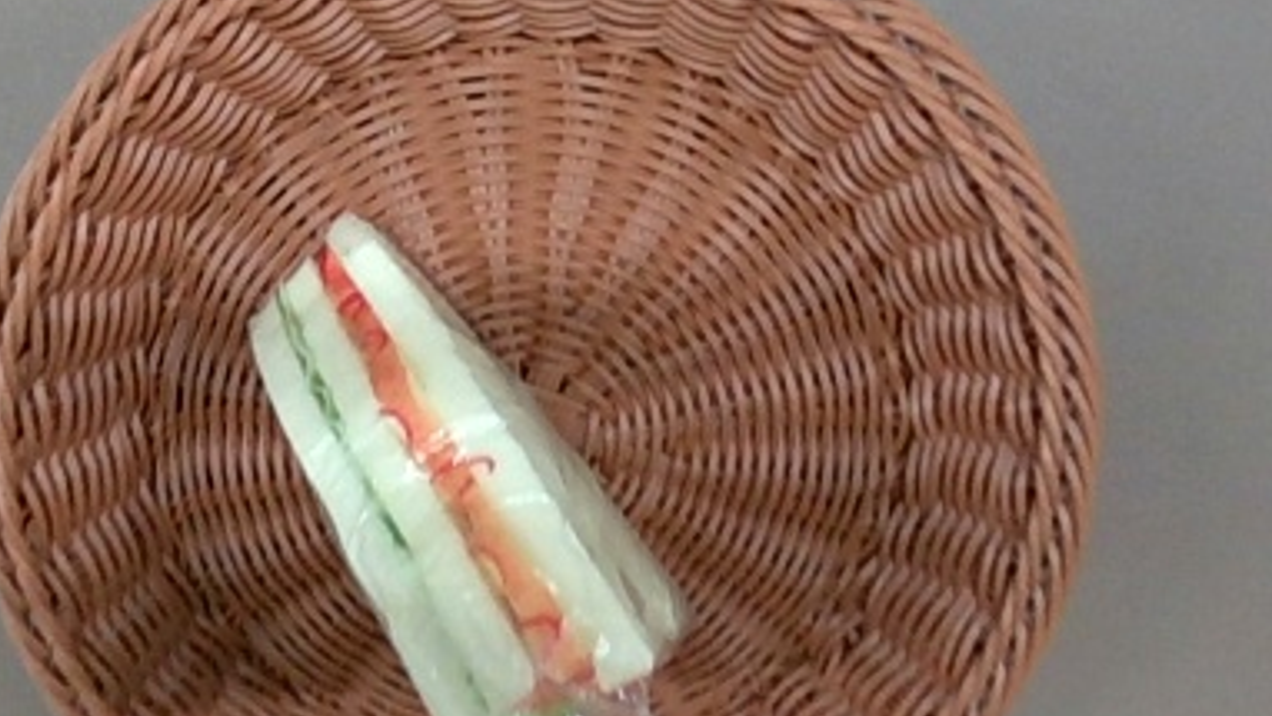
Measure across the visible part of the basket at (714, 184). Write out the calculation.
Actual size ≈ 29.0 cm
Edges: (30, 669), (1027, 146)
Size in the image = √((1027 - 30)² + (669 - 146)²) = 1126 px
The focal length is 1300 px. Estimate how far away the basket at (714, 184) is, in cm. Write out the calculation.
Depth = focal length · actual size / size in the image = 1300 · 29.0 / 1126 = 33.5 cm
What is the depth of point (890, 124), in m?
0.323
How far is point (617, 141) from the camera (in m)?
0.352
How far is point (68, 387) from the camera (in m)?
0.346
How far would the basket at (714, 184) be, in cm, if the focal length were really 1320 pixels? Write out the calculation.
Depth = focal length · actual size / size in the image = 1320 · 29.0 / 1126 = 34.0 cm
